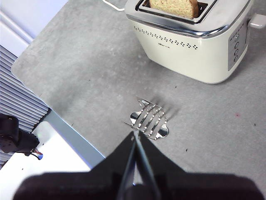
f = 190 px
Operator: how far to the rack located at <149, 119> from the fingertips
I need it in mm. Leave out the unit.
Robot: 357
